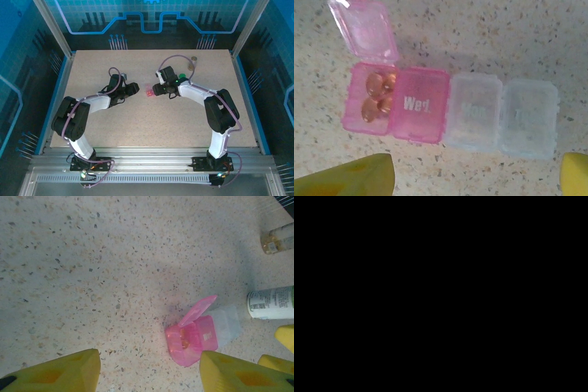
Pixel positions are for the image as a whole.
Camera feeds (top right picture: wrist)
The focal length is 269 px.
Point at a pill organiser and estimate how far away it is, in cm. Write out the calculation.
Location: (451, 105)
Edges: (356, 64), (559, 99)
Size in the image = sqrt((559 - 356)**2 + (99 - 64)**2) = 206 px
Physical size ~ 11.3 cm
Distance = focal length * physical size / size in the image = 269 * 11.3 / 206 = 14.8 cm
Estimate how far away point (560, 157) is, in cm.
15.5
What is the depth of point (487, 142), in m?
0.138
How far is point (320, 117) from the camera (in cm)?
17.0
